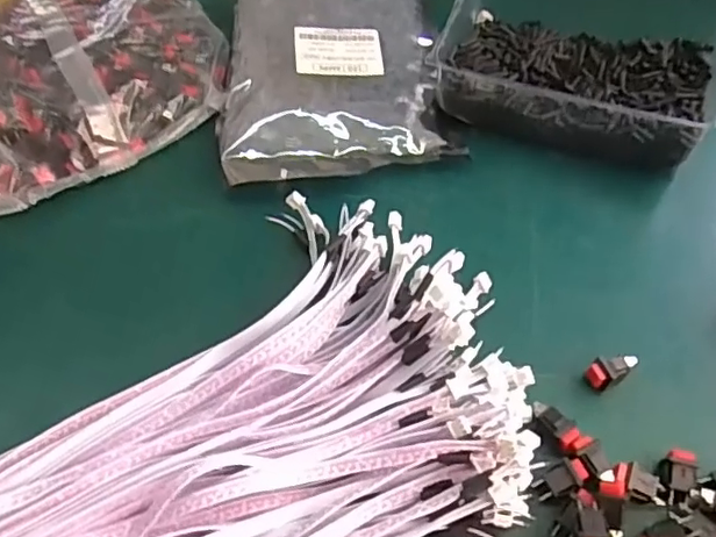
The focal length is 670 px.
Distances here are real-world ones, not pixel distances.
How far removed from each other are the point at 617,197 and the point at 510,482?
0.204 meters

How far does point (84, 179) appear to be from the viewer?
418 mm

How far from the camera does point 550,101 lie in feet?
1.404

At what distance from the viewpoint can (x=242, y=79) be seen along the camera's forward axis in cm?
46.7

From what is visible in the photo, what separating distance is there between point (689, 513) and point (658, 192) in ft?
0.649

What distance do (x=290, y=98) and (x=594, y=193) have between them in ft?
0.683

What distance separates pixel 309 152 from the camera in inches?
17.06

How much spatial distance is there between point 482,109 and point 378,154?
0.244 feet

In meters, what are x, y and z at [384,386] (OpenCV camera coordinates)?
(0.013, 0.058, 0.328)

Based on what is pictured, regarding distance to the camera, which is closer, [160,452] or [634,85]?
[160,452]

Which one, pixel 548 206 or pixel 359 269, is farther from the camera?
pixel 548 206

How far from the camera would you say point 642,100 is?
0.421 m

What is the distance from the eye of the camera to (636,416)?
0.337m

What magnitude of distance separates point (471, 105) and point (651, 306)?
0.167 metres

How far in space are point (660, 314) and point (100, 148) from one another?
35.4cm

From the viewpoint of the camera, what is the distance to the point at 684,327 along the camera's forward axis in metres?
0.365

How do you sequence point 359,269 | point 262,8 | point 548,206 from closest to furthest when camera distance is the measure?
1. point 359,269
2. point 548,206
3. point 262,8

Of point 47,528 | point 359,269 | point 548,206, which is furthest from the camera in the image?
point 548,206

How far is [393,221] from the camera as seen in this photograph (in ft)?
1.242

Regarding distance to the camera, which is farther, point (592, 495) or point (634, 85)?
point (634, 85)

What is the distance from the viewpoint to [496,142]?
440 millimetres

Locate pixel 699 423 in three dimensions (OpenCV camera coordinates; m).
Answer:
(0.173, 0.078, 0.336)

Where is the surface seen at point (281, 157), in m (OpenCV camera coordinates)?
(-0.049, -0.072, 0.428)
